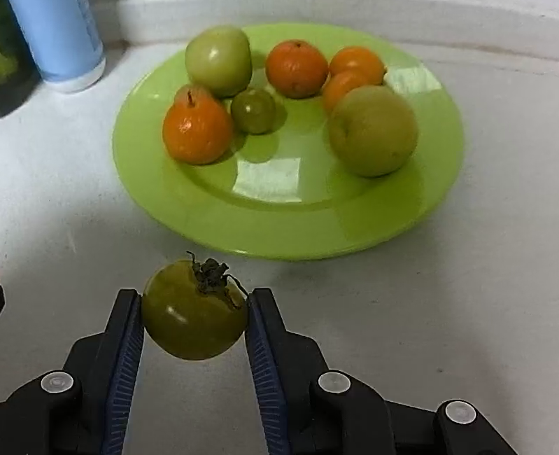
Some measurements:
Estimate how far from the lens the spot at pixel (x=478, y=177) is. The depth is 249mm.
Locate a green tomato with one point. (x=193, y=311)
